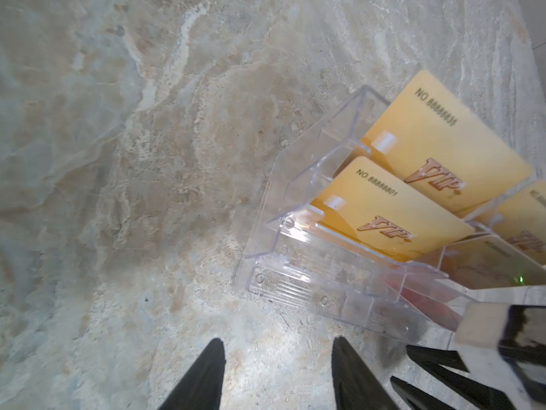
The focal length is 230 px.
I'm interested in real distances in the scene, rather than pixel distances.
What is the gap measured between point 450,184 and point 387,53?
18.2 cm

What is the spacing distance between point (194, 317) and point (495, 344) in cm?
16.9

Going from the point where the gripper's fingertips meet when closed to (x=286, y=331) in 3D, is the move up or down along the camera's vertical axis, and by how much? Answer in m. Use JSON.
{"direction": "down", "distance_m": 0.039}

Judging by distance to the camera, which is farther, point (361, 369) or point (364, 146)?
point (364, 146)

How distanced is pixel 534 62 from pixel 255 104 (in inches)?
17.85

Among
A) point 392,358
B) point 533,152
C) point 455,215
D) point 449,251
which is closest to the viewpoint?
point 455,215

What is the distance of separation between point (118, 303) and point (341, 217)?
0.147 m

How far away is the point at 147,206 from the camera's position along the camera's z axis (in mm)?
153

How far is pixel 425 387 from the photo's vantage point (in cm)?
22.7

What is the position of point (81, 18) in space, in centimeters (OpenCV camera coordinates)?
(-11.8, -10.7, 14.9)

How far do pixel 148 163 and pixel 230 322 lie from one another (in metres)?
0.118

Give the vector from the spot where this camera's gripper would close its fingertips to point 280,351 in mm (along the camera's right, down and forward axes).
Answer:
(5, 53, 85)

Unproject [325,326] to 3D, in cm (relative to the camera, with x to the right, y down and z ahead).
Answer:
(4.6, 9.8, 19.1)

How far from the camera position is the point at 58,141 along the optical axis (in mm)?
140

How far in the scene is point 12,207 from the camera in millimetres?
130

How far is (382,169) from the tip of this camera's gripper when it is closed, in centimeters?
8.8

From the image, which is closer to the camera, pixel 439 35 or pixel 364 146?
pixel 364 146

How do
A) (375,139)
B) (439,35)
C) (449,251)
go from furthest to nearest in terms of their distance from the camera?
(439,35)
(449,251)
(375,139)

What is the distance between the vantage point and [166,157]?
15.9cm

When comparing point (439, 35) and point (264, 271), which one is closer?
point (264, 271)

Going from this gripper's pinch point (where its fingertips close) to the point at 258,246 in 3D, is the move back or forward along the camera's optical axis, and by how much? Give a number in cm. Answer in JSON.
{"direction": "forward", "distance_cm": 8.5}

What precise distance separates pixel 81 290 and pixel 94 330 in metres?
0.024

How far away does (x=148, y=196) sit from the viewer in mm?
154

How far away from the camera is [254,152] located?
182 mm

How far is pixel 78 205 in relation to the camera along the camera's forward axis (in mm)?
140

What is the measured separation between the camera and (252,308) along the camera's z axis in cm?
17.1

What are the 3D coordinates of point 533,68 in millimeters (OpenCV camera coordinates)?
(390, -189, 346)
